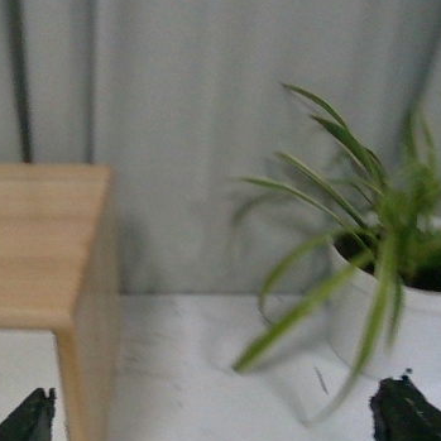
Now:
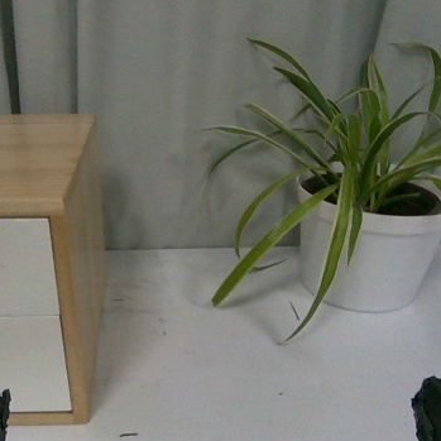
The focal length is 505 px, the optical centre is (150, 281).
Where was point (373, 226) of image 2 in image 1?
[414, 303]
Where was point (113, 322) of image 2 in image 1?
[125, 388]
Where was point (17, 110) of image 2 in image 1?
[28, 155]
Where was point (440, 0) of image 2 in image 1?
out of view
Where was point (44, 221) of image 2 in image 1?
[49, 336]
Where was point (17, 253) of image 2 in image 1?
[18, 365]
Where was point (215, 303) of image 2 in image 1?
[236, 369]
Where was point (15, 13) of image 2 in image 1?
[28, 53]
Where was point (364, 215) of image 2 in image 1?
[405, 291]
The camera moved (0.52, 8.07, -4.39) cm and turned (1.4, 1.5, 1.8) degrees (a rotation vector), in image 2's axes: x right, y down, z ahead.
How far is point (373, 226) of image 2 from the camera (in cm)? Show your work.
In image 1: (414, 303)
Lens distortion: small
With the camera's turn undone = (414, 303) rotated by (-1.4, -1.5, -1.8) degrees = (398, 307)
Shift in y = 307 - 226 = 81 px
Pixels from centre = 307 - 281 = 26 px
Depth = (focal length * move down - pixels from centre * move ahead) / shift = (505 * 8.07 - 26 * (-4.39)) / 81 = (4075.35 - (-114.14)) / 81 = 4189.49 / 81 = 51.7 cm
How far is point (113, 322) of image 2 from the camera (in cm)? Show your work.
In image 1: (125, 388)
Lens distortion: small
With the camera's turn undone = (125, 388) rotated by (-1.4, -1.5, -1.8) degrees = (115, 402)
Shift in y = 402 - 322 = 80 px
Pixels from centre = 402 - 281 = 121 px
Depth = (focal length * move down - pixels from centre * move ahead) / shift = (505 * 8.07 - 121 * (-4.39)) / 80 = (4075.35 - (-531.19)) / 80 = 4606.54 / 80 = 57.6 cm
